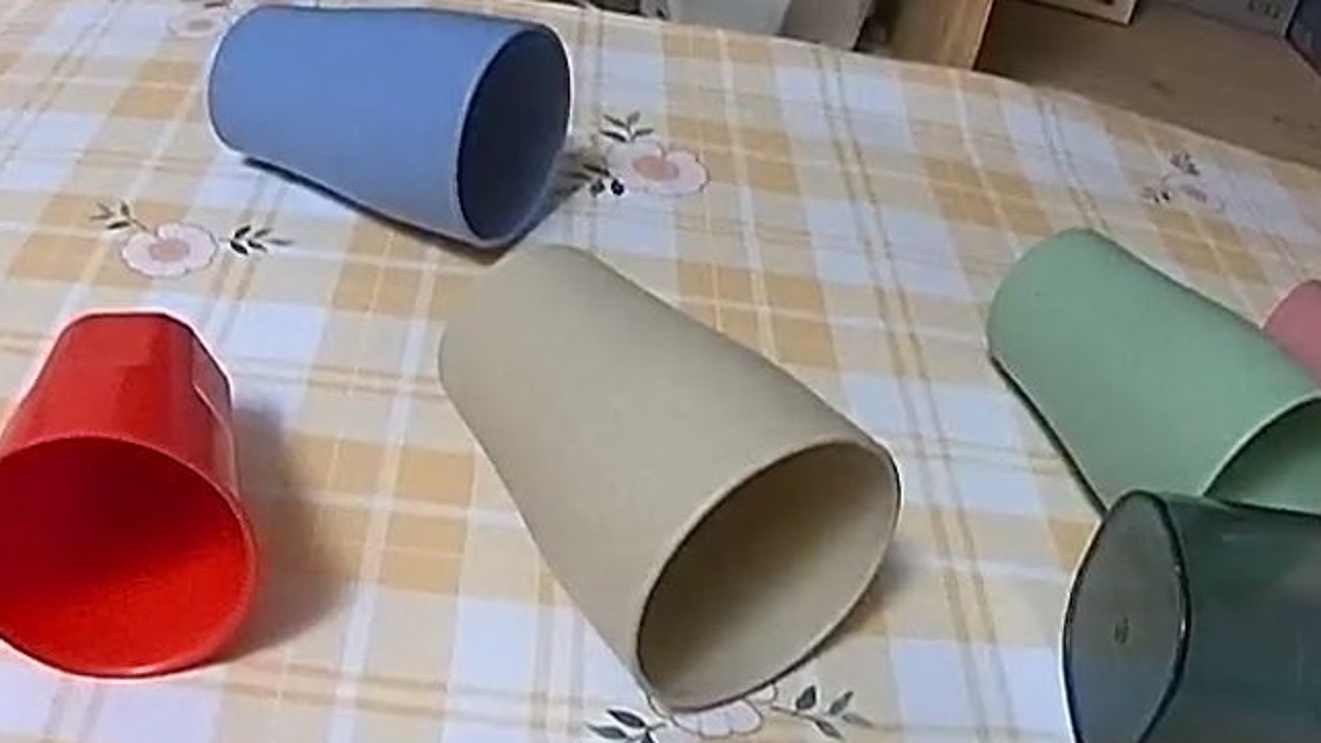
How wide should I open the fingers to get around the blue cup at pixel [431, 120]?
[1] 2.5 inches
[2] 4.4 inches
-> [1] 2.5 inches
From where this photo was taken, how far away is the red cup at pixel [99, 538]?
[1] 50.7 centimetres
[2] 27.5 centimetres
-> [2] 27.5 centimetres
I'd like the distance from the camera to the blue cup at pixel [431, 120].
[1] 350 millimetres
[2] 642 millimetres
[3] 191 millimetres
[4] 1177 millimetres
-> [1] 350 millimetres
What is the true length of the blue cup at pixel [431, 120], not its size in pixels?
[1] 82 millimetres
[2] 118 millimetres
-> [2] 118 millimetres
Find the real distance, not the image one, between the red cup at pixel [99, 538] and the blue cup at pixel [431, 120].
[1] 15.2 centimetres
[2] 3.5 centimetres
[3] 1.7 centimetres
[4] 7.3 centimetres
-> [1] 15.2 centimetres
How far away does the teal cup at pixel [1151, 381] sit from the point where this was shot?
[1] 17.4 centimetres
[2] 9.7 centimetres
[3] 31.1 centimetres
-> [3] 31.1 centimetres
